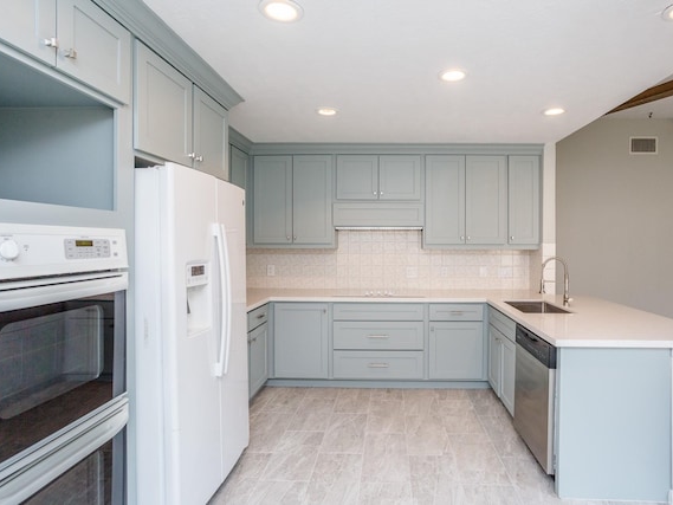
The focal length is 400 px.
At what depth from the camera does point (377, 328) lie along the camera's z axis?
3734 mm

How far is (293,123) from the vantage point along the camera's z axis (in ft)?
10.8

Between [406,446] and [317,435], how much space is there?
63 centimetres

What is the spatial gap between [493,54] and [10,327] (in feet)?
7.49

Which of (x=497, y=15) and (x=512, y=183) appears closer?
(x=497, y=15)

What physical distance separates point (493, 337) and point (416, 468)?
148 cm

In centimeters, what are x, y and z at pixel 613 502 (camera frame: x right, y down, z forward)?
(147, 132, 207)

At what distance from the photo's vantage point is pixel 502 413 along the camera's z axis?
3.17 metres

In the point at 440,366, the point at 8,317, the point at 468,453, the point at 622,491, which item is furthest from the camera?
the point at 440,366

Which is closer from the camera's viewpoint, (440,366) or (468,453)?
(468,453)

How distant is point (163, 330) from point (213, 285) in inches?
14.6

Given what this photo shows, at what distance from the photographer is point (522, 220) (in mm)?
3905

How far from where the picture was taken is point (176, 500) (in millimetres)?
1696

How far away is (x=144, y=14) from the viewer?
1.66 metres

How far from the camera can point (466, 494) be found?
2170 mm

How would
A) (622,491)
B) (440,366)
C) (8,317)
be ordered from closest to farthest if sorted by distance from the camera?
(8,317) → (622,491) → (440,366)

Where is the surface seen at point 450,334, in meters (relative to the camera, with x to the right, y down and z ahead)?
(1.07, 0.76, 3.69)

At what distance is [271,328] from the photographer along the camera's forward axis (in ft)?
12.3

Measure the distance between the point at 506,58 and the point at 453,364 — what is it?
2.64 m

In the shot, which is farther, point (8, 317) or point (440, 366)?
point (440, 366)

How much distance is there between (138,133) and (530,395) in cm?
260

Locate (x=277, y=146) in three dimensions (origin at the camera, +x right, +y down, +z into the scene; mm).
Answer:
(-590, -1065, 3968)

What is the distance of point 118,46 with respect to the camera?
61.9 inches
